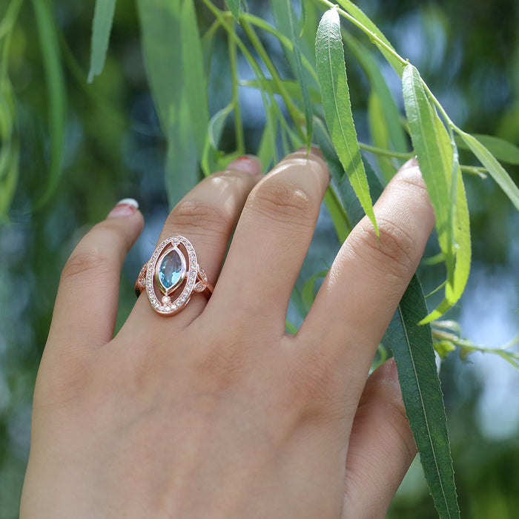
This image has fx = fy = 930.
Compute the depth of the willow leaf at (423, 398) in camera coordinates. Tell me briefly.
24.6 cm or so.
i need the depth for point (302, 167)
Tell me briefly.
28.1 cm.
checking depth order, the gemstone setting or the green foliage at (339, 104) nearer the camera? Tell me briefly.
The green foliage, by the look of it.
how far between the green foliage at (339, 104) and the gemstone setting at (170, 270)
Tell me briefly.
My estimate is 7.3 cm.
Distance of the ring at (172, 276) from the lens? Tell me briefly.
About 26.8 cm.
